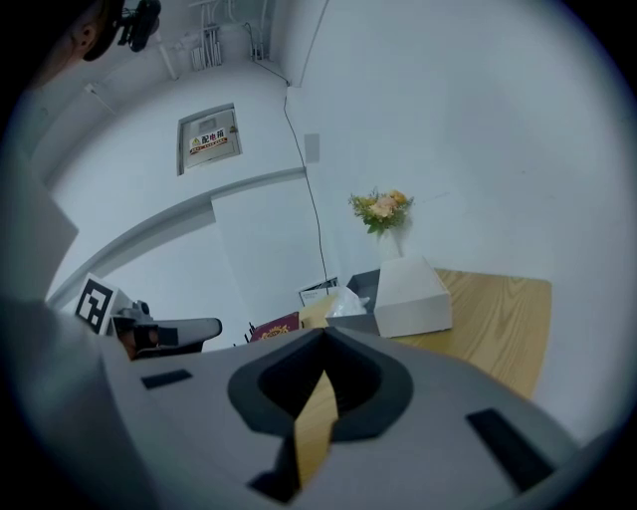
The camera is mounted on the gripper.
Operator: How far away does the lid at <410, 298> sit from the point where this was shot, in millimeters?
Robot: 239 mm
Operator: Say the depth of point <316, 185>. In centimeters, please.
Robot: 98 cm
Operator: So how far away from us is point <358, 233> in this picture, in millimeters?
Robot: 798 mm
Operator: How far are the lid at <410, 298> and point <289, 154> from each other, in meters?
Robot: 1.05 m
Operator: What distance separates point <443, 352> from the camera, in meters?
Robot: 0.18 m
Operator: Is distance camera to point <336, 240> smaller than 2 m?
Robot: yes
